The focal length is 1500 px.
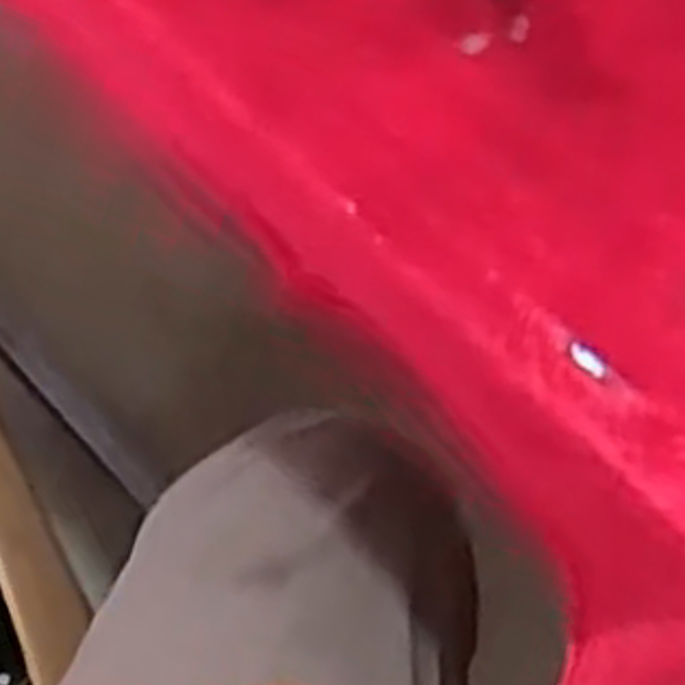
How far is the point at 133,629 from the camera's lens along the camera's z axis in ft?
1.82

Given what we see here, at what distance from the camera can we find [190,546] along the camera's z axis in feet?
1.85

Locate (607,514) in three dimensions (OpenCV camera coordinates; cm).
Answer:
(6.7, 4.3, 37.9)

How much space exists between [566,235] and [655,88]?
0.187ft

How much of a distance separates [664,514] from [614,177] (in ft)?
0.32

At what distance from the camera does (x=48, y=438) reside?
1041 mm

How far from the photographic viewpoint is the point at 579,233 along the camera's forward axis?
0.40 m

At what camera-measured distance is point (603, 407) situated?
37.5cm

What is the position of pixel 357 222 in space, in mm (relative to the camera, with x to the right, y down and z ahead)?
(4, -32, 402)

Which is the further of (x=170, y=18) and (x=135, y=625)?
(x=135, y=625)

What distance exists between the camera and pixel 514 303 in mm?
388

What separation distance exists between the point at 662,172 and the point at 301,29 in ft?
0.36

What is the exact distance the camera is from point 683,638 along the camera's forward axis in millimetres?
379

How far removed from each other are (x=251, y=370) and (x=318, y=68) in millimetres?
628

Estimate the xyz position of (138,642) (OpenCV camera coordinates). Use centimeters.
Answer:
(-7.6, 11.1, 55.1)

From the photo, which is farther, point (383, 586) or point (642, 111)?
point (383, 586)

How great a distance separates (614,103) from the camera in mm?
421

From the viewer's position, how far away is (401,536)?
0.56 m

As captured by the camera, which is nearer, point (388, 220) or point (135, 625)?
point (388, 220)

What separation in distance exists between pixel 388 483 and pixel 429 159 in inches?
7.57

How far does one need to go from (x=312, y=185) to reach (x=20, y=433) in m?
0.68
